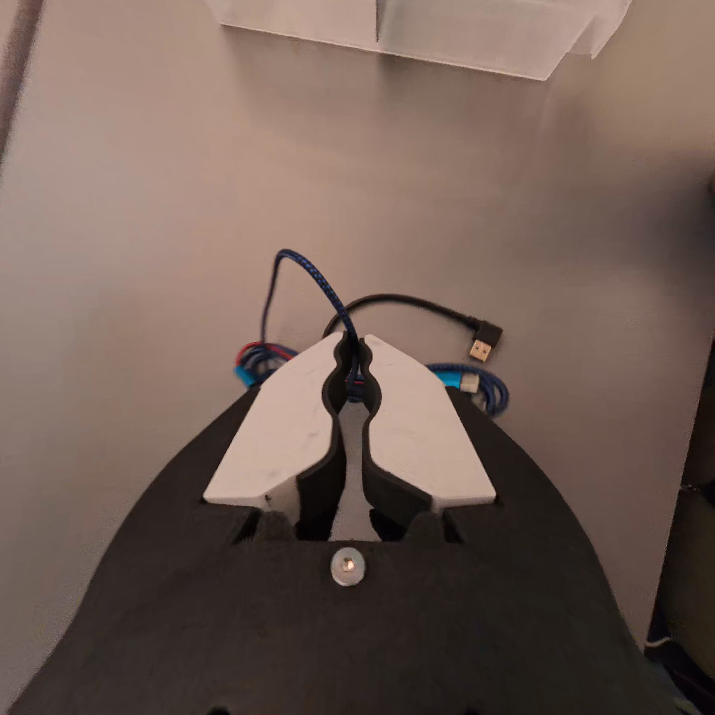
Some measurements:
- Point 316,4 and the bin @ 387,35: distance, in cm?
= 5.3
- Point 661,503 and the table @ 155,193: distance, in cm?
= 45.3
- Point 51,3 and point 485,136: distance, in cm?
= 38.1
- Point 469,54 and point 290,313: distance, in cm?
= 23.4
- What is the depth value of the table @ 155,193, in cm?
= 24.5
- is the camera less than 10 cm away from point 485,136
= no
